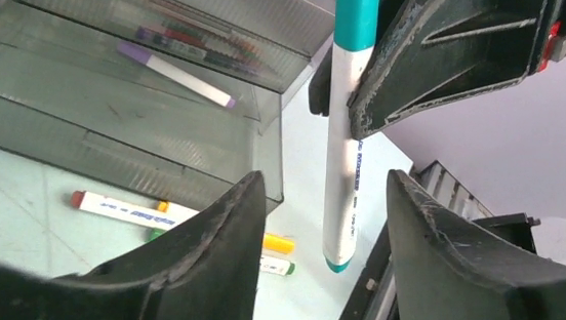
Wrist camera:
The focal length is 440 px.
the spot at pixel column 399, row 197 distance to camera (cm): 12
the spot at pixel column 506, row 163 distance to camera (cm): 62
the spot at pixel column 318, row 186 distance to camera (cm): 48
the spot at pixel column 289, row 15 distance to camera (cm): 37
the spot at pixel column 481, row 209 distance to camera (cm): 65
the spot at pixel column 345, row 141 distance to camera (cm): 14
